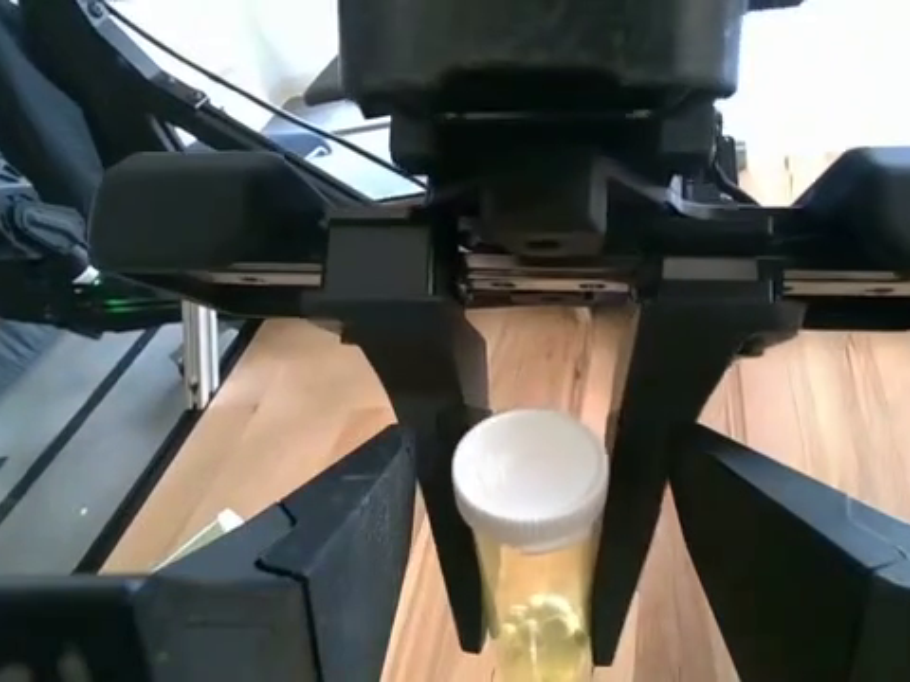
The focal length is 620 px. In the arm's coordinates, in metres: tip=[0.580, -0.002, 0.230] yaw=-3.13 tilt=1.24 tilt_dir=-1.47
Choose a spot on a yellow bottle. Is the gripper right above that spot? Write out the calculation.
Yellow bottle: at (529, 540)
Going straight down, the gripper lands at: (553, 444)
Error right in the picture ≈ -0.006 m
Error up in the picture ≈ -0.017 m
Picture right, in the arm's axes = (cos(yaw), sin(yaw)) = (cos(-3.13), sin(-3.13)) = (-1.000, -0.012)
Picture up, in the arm's axes = (-sin(yaw), cos(yaw)) = (0.012, -1.000)
Move = error right · picture right + error up · picture up = -0.006 · (-1.000, -0.012) + (-0.017) · (0.012, -1.000) = (0.006, 0.017) m
Goal = tip + move = (0.580, -0.002) + (0.006, 0.017) = (0.586, 0.015) m
Length of the move = √(0.006² + 0.017²) = 0.018 m
Lined up (within 0.02 m)? 0.018 < 0.02, so yes
